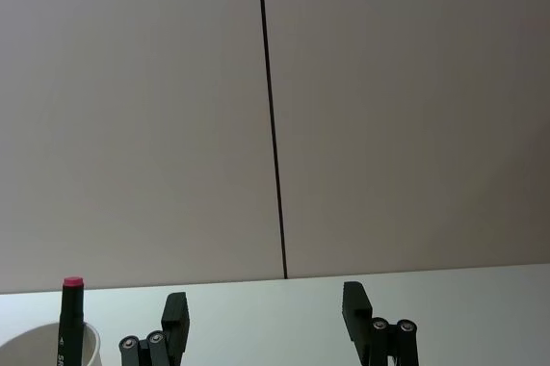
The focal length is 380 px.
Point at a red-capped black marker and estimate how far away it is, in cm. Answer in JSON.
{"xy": [70, 319], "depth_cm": 29.1}
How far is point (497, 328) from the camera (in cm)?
40.7
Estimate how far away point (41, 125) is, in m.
0.447
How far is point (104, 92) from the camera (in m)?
0.427
